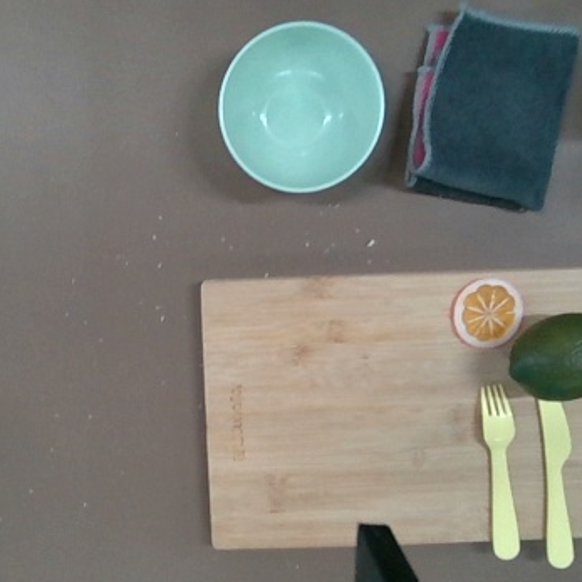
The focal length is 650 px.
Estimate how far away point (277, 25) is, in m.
0.46
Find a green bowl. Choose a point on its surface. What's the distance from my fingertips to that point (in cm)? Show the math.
Where the fingertips would meet: pixel (171, 539), depth ≈ 16.4 cm
Green bowl: pixel (302, 108), depth ≈ 50.7 cm
Forward = object depth - fingertip depth = 50.7 - 16.4 = 34.3 cm
Right of the fingertips ≈ 8.0 cm
Down from the fingertips ≈ -21.2 cm
Distance = √(forward² + right² + down²) = √(34.3² + 8.0² + (-21.2)²) = 41.1 cm
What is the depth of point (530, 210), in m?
0.53
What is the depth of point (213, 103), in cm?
52.2
